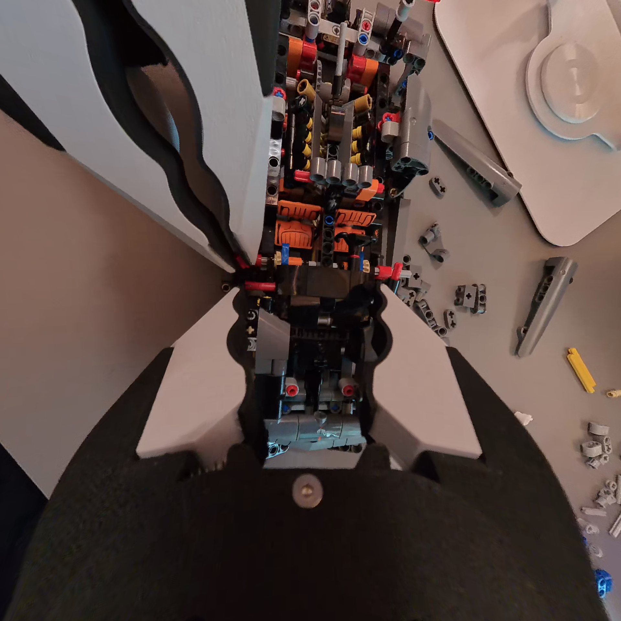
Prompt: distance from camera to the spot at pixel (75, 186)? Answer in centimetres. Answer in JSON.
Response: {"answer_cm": 15}

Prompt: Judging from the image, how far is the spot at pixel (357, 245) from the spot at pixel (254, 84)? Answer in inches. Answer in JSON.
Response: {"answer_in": 4}

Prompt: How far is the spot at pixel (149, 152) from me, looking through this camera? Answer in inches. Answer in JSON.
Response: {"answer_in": 3}

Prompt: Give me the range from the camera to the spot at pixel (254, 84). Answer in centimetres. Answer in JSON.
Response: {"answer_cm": 7}

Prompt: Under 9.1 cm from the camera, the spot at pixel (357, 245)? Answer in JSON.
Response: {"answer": false}

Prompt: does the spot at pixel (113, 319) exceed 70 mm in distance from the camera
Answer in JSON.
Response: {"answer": true}

